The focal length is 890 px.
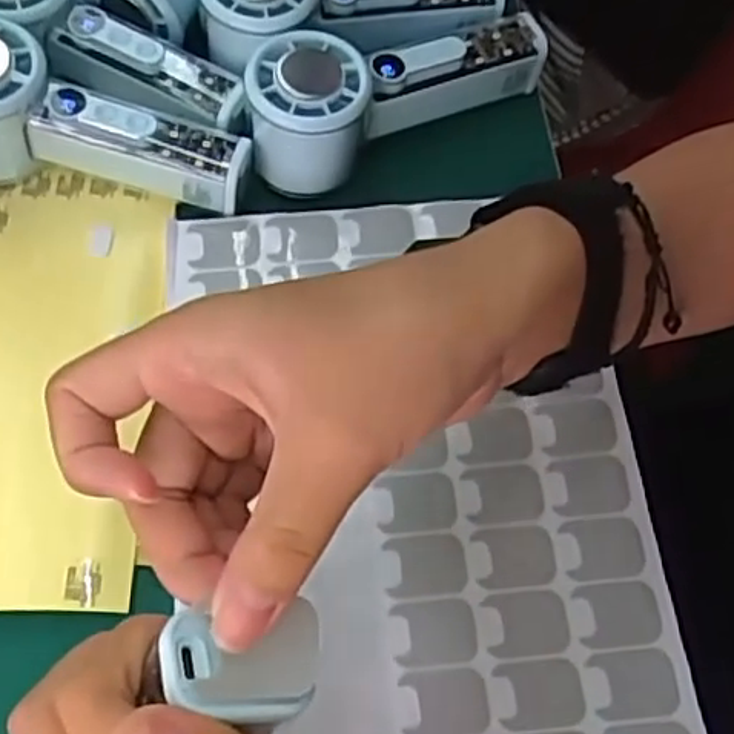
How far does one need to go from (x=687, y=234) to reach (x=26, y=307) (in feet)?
0.95

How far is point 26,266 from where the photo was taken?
419 millimetres

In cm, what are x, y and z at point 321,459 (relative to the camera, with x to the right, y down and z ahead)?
(-1.1, 2.2, 21.5)

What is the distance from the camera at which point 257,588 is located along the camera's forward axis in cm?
21.6

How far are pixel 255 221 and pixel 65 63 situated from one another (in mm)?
123

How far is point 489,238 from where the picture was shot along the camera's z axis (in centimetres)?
25.8

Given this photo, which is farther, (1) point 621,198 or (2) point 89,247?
(2) point 89,247

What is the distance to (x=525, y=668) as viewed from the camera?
1.149 feet

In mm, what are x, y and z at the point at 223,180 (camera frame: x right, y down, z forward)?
(-67, -87, 418)

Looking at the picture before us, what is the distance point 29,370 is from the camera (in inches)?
15.84

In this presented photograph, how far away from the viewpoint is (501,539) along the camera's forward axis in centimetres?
37.2

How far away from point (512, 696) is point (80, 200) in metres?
0.30

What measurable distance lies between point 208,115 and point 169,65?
0.108 ft

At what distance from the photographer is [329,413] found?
0.710 feet

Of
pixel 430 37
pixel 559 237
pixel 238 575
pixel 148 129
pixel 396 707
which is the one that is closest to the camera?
pixel 238 575

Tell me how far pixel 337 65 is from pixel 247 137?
54 millimetres

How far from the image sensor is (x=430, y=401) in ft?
0.73

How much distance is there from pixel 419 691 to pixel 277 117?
0.823 feet

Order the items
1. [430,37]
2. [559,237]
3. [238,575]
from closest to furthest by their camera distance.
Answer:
[238,575]
[559,237]
[430,37]

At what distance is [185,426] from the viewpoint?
0.24 meters

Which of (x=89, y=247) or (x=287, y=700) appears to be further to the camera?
(x=89, y=247)

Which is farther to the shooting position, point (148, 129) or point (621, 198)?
point (148, 129)

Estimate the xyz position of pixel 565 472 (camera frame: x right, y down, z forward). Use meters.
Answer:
(0.085, 0.045, 0.385)
